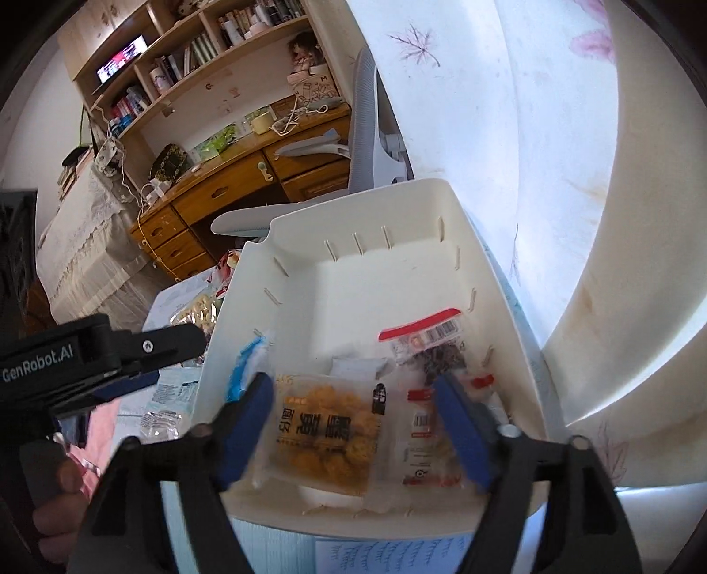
Q1. Estimate the distance between the camera and the spot at pixel <359, 444>.
A: 0.056 meters
B: 0.095 meters
C: 0.275 meters
D: 0.162 meters
A1. D

Q2. How far does the camera sit from the spot at pixel <249, 222>?
A: 0.826 meters
B: 0.423 meters
C: 0.216 meters
D: 1.613 meters
A2. B

Q3. How far does the camera sit from the spot at pixel <406, 266>?
A: 0.503 meters
B: 0.211 meters
C: 0.776 meters
D: 0.326 meters
A3. D

Q4. what is distance of the spot at pixel <436, 199> to the camera
A: 0.434 meters
B: 0.296 meters
C: 0.201 meters
A4. B

